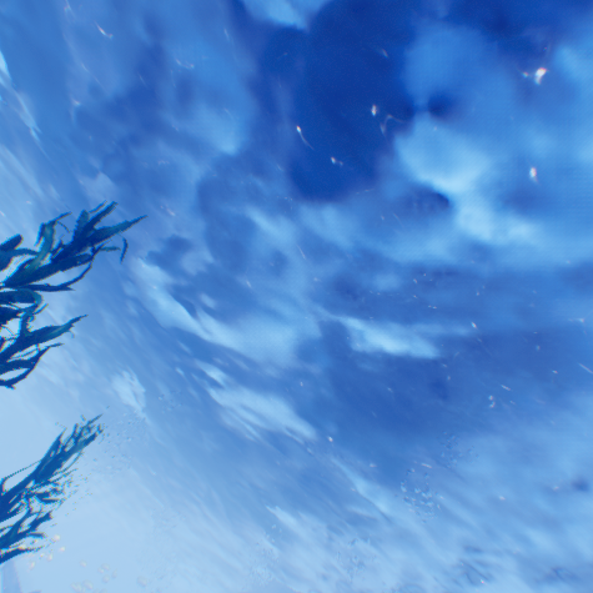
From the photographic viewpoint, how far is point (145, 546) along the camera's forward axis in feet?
170

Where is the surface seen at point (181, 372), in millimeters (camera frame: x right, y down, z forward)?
(-4710, 3189, 16259)

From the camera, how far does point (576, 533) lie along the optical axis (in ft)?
29.1

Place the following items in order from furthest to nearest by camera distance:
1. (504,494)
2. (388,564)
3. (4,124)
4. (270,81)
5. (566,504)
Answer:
1. (388,564)
2. (4,124)
3. (504,494)
4. (566,504)
5. (270,81)

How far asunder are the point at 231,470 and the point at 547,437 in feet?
49.0

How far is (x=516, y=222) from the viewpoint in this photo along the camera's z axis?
641cm

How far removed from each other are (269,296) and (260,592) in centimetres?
2328

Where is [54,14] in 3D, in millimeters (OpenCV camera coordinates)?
(-5547, -6403, 9856)

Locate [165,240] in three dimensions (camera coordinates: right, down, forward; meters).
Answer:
(-3.86, -1.60, 12.04)

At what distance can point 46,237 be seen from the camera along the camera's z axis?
15.8 ft

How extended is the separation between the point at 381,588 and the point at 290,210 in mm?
17238

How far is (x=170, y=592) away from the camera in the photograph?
68017 mm

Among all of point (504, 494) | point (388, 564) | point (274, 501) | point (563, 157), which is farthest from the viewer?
point (274, 501)

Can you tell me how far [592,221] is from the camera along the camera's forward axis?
5.83 meters

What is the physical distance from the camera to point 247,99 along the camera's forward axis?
807 centimetres

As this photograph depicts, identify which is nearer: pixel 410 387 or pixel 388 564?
pixel 410 387

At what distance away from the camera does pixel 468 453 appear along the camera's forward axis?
9528 mm

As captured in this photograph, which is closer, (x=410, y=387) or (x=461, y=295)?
(x=461, y=295)

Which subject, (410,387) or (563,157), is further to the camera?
(410,387)

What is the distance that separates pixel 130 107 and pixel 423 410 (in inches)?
401

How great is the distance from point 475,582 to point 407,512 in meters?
3.29

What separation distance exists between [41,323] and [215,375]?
14487mm

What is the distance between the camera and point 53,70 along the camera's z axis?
10.9 m
